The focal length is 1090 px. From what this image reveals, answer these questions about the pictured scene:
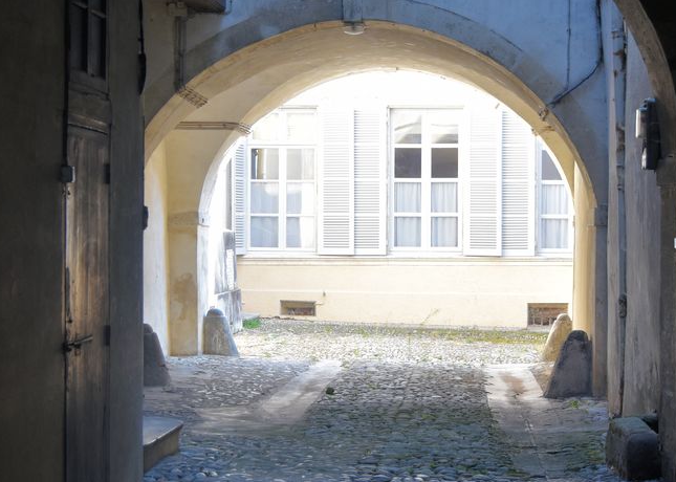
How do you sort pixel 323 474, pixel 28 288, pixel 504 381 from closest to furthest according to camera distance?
pixel 28 288, pixel 323 474, pixel 504 381

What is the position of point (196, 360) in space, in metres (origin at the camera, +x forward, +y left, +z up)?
(13.35, 1.71, -1.45)

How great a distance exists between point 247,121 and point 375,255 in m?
6.59

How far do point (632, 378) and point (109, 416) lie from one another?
13.9 feet

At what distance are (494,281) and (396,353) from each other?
5015 mm

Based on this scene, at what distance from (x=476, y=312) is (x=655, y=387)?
41.0 feet

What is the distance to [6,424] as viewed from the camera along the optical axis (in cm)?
386

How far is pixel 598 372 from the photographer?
1027cm

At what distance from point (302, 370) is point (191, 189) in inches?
112

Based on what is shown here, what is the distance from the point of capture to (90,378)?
4.74 m

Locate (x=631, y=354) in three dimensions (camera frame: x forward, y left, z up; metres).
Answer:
(7.85, -2.12, -0.82)

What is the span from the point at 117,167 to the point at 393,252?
15227mm

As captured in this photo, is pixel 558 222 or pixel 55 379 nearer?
pixel 55 379

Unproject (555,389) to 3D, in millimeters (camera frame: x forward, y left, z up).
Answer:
(10485, -2100, -1429)

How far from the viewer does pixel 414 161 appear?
20399 mm

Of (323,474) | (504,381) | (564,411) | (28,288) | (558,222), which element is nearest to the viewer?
(28,288)

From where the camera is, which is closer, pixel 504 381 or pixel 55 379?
pixel 55 379

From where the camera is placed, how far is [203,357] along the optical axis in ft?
44.9

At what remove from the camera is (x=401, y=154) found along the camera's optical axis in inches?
805

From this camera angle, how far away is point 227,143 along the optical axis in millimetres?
13923

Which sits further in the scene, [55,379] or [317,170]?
[317,170]

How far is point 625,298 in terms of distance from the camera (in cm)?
837

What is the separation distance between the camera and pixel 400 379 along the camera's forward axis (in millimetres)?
11880
